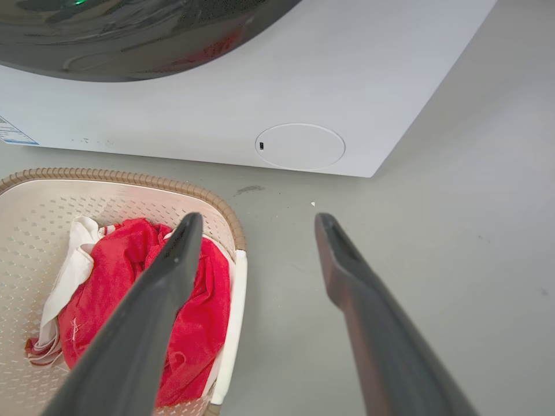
Would the spot at [266, 355] be farther from the viewpoint than the spot at [416, 33]? Reply YES or NO. YES
Does the spot at [162, 236] appear closer to the camera than the spot at [392, 237] in this picture? Reply YES or NO. YES
whats closer to the camera the spot at [198, 361] or the spot at [318, 290] spot at [198, 361]
How far back from the lens is the spot at [475, 392], in millimeters? 351
